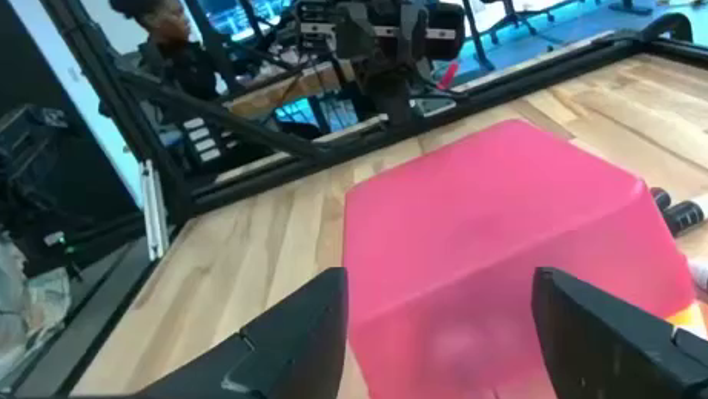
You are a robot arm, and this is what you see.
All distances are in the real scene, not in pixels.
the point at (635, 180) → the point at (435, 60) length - 367 mm
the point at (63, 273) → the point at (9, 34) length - 1313 mm
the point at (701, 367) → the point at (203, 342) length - 456 mm
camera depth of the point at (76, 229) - 778 mm
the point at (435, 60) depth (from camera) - 575 mm
